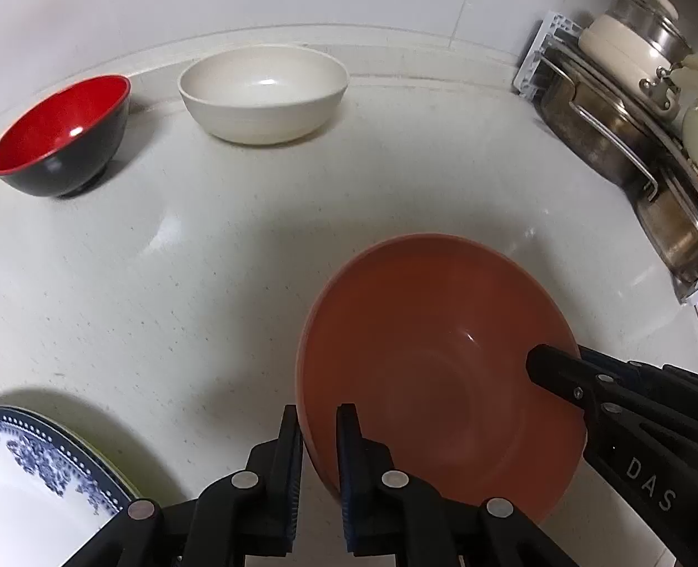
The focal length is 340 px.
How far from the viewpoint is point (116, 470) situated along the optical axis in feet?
0.325

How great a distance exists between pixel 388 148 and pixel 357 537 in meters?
0.267

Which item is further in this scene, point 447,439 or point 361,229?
point 361,229

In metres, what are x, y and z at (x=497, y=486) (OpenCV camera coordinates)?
(0.069, 0.088, 0.123)

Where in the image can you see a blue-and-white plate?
[6, 506]

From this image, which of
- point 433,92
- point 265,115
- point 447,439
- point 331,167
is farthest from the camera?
point 433,92

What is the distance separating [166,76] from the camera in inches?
9.65

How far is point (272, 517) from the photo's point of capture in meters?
0.060

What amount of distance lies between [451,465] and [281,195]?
0.186 meters

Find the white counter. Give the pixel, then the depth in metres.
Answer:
[157, 295], 0.165 metres

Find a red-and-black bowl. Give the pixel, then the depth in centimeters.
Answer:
(62, 135), 18.8 centimeters

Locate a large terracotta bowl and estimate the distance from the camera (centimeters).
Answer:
[440, 373], 15.5 centimeters

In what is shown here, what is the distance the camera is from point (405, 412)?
0.145 meters

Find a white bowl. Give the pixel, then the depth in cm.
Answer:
(262,93), 26.2 cm

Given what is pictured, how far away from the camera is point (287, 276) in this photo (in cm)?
18.5

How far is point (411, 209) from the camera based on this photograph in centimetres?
23.0

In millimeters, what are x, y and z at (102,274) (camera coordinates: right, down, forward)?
(-145, -10, 165)

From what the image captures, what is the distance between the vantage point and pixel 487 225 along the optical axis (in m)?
0.239

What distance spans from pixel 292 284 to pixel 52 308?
0.494 ft

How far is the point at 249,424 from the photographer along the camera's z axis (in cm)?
14.0

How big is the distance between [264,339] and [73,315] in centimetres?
11.7

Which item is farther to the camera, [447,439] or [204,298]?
[204,298]
